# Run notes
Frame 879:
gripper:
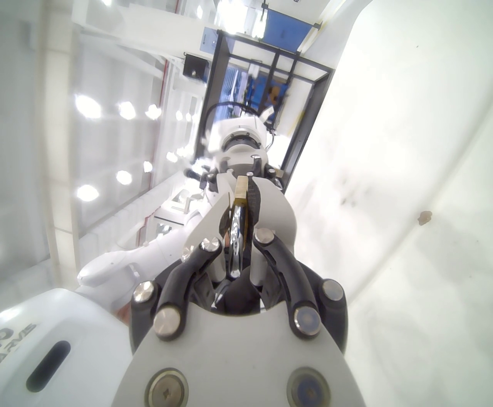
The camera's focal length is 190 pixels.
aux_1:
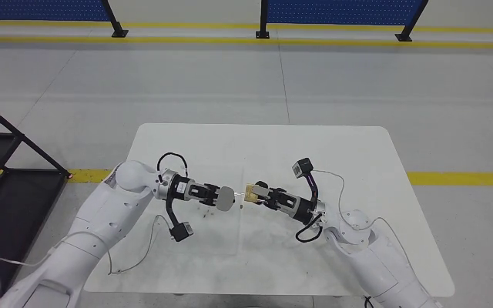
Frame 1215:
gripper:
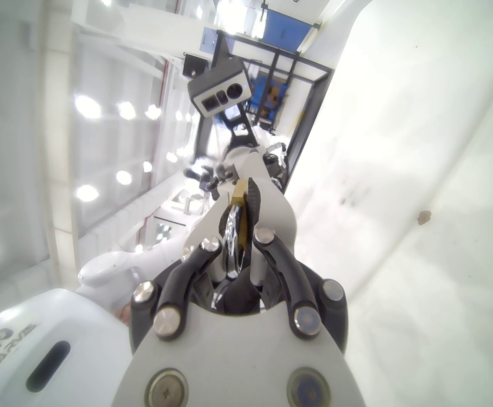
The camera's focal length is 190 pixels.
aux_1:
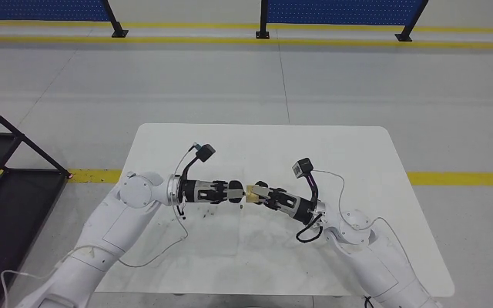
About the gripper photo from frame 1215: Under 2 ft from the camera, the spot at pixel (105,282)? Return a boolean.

True

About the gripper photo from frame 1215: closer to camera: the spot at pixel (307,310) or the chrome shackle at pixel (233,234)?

I'd say the spot at pixel (307,310).

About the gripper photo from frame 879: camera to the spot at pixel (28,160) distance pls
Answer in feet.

Maybe 8.5 ft.

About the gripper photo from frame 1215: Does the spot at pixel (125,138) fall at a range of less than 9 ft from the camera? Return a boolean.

False

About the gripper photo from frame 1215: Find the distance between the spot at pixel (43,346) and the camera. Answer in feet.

Roughly 0.8 ft.

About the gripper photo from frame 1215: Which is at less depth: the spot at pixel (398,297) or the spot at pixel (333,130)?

The spot at pixel (398,297), I think.

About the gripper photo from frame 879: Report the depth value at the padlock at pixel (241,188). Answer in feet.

About 0.5 ft.

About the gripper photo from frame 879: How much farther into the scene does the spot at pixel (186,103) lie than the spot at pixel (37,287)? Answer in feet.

Just about 7.0 ft.

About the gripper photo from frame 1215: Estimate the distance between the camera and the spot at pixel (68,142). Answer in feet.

I'd estimate 9.1 ft.

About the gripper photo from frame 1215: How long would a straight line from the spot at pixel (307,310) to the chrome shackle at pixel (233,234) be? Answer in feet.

Roughly 0.2 ft in a straight line.

